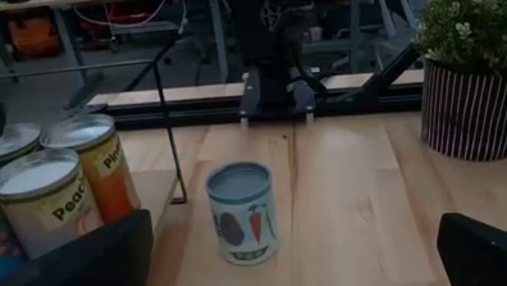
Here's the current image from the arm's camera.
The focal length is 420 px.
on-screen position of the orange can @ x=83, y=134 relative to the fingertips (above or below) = above
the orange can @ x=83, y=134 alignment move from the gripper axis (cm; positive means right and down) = [-17.9, 4.9]
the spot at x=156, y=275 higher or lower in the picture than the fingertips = lower
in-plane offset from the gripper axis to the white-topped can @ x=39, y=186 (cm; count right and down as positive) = [-18.1, 6.6]
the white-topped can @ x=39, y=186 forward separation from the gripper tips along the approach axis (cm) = 18.5
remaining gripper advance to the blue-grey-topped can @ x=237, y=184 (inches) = 10.9
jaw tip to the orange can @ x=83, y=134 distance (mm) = 324
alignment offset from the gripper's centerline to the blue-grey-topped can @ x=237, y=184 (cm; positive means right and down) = [-4.1, 10.2]
